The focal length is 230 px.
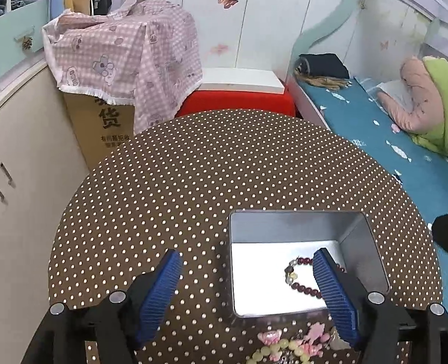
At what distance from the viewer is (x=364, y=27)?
3.778 ft

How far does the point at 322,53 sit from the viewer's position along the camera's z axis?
1.358 metres

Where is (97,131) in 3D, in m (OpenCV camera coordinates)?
(-0.599, -0.242, 0.943)

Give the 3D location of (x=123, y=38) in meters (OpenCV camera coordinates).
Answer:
(-0.366, -0.501, 0.631)

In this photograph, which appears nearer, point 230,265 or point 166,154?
point 230,265

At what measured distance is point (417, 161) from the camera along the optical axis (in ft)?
2.906

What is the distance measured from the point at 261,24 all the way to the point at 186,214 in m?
1.474

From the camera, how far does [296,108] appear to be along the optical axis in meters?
1.404

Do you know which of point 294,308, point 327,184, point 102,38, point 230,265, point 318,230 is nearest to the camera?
point 230,265

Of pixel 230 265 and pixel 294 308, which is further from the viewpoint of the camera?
pixel 294 308

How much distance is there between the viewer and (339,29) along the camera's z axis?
1.201 meters

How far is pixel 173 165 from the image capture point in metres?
0.335

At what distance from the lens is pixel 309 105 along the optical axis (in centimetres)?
119.3

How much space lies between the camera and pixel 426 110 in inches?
34.94

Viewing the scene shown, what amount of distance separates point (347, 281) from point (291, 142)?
337 millimetres

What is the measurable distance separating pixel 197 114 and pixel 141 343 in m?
0.415

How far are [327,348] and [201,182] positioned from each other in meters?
0.261

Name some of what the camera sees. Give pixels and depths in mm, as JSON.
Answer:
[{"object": "covered box", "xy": [118, 67], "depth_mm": 692}, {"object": "tin", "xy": [296, 218], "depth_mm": 214}]
